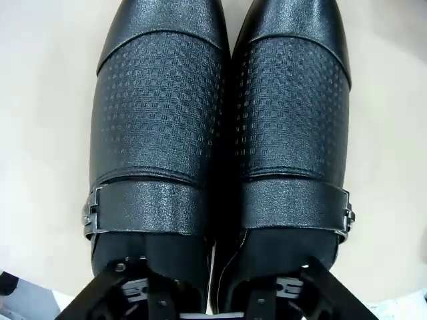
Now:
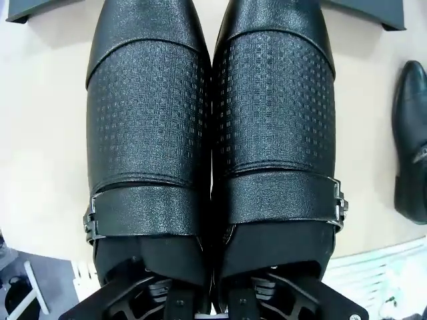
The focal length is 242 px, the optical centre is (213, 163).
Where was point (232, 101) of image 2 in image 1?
moved
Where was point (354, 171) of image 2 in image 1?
[411, 223]
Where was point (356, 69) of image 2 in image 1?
out of view
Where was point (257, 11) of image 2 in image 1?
moved
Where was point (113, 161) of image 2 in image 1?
moved
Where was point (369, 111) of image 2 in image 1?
out of view
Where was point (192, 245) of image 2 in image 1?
on the gripper
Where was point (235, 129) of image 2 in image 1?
moved
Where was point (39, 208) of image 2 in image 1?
out of view
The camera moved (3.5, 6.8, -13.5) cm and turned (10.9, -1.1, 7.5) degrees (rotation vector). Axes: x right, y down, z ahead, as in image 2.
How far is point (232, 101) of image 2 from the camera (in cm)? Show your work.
Match in image 1: it moved, so can't triangulate
Estimated depth: about 10.8 cm
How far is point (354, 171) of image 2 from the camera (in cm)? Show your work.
Match in image 1: (411, 223)
Lens distortion: too large to triangulate
Estimated depth: about 33.2 cm
